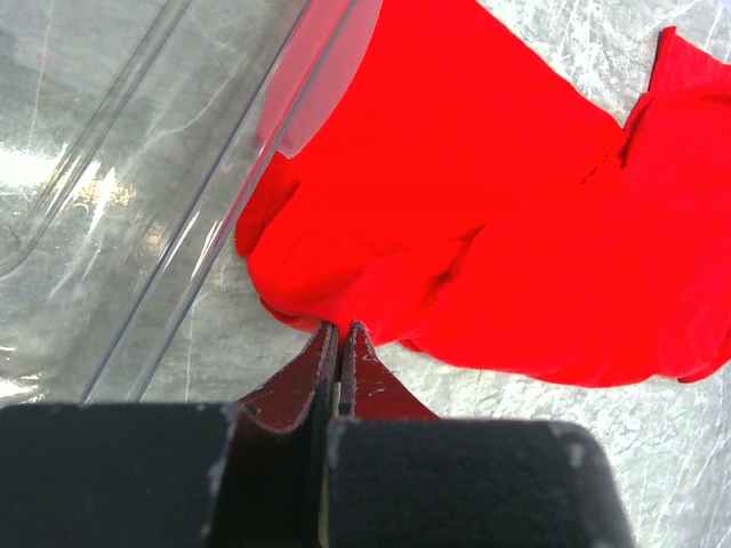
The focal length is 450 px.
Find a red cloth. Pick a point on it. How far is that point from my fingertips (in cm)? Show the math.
Where the fingertips would meet: pixel (346, 330), depth ≈ 14.9 cm
Red cloth: pixel (471, 211), depth ≈ 33.7 cm
Forward = object depth - fingertip depth = 33.7 - 14.9 = 18.8 cm
Right of the fingertips ≈ 8.7 cm
Down from the fingertips ≈ -6.7 cm
Straight-line distance = √(forward² + right² + down²) = √(18.8² + 8.7² + (-6.7)²) = 21.8 cm
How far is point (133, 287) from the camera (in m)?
0.230
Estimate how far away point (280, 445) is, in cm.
4.4
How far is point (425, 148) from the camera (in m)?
0.315
